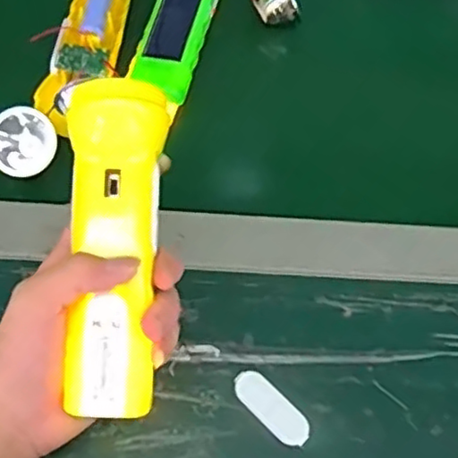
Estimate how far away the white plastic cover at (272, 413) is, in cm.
37.2
